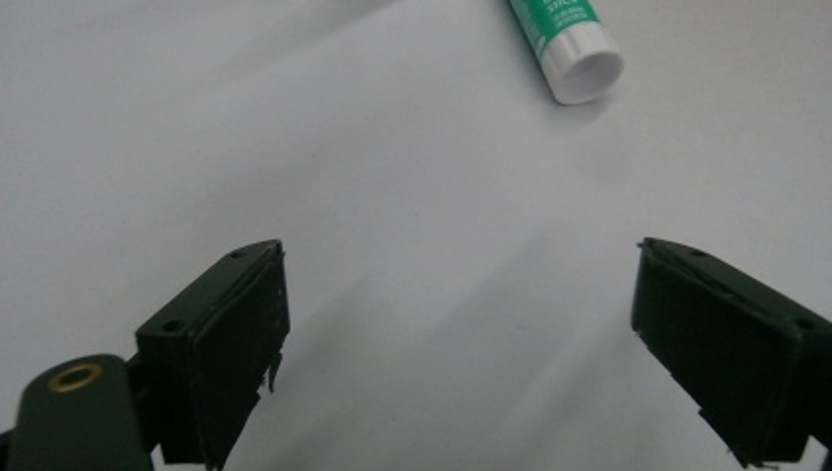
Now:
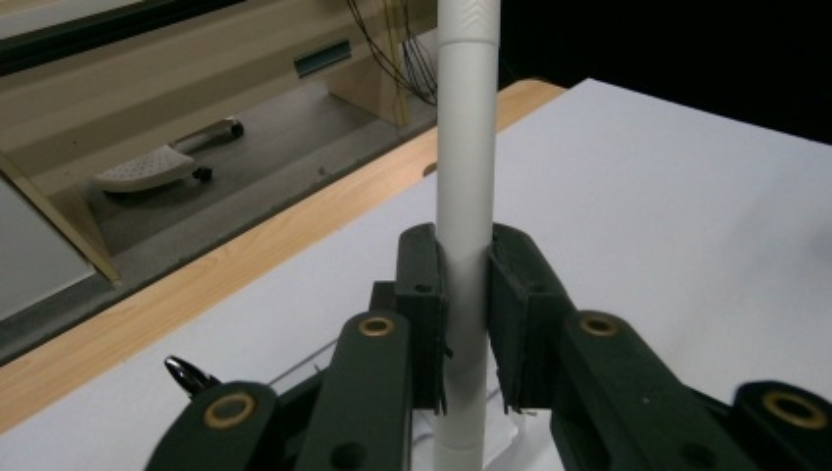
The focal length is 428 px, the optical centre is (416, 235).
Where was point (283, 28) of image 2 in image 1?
out of view
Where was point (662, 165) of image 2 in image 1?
out of view
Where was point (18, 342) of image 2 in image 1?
out of view
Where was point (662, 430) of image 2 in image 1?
on the gripper
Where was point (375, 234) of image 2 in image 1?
out of view
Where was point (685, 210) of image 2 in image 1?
out of view
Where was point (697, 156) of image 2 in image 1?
out of view
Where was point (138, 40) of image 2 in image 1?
out of view
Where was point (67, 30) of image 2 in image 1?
out of view
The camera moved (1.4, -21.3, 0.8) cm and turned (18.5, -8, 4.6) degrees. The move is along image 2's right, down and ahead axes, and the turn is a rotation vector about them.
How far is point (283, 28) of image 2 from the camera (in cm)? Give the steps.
Match in image 1: out of view, so can't triangulate
Depth ~ 133.0 cm
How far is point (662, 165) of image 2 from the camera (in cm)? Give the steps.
Match in image 1: out of view, so can't triangulate
Depth ~ 41.8 cm
